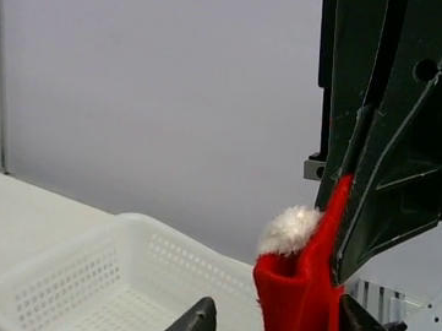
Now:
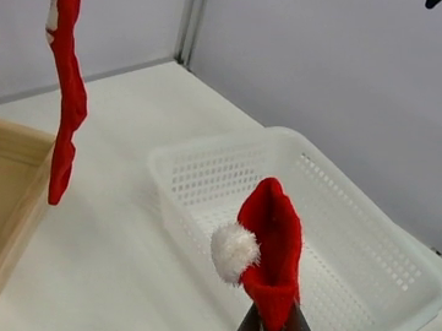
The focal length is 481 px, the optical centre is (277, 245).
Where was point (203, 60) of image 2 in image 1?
[19, 158]
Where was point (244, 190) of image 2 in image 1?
[103, 288]
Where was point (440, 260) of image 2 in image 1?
hidden
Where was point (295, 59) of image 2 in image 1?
[119, 137]
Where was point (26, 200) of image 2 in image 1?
out of view
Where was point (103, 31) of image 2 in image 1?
out of view
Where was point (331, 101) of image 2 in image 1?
[167, 169]
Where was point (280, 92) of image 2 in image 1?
[113, 172]
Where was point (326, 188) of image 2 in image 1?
[188, 262]
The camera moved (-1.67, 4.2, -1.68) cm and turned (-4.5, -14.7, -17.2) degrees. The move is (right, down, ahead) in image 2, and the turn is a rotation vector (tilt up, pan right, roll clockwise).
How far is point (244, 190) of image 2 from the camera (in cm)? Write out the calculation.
Same point in image 1: (103, 288)
Lens distortion: small
Corrected for the turn = (103, 288) rotated by (4.5, 14.7, 17.2) degrees = (233, 217)
Disparity in y = 217 - 190 = 27 px
Pixels from centre = 217 - 245 = -28 px
Depth = (focal length · move down - pixels from centre · move ahead) / disparity = (481 · 4.2 - (-28) · (-1.68)) / 27 = (2020.2 - 47.04) / 27 = 1973.16 / 27 = 73.1 cm
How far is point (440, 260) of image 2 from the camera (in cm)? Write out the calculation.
Same point in image 1: hidden, so can't triangulate
Depth ≈ 81.5 cm
